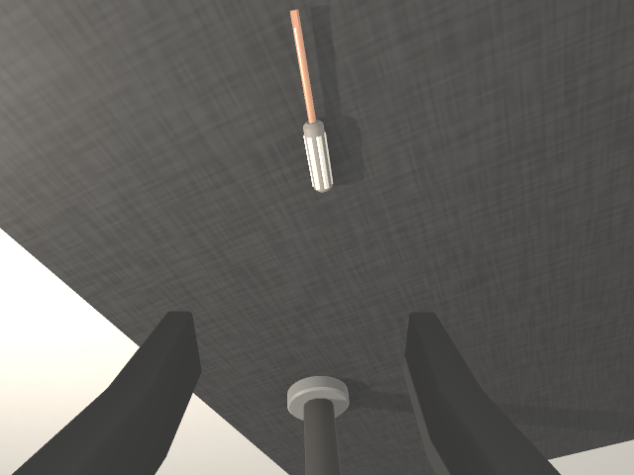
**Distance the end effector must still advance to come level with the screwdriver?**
About 22.1 cm.

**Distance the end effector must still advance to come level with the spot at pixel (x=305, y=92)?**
About 21.9 cm.

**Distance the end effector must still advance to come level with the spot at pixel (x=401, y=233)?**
About 27.0 cm.

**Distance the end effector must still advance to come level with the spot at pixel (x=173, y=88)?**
About 22.2 cm.

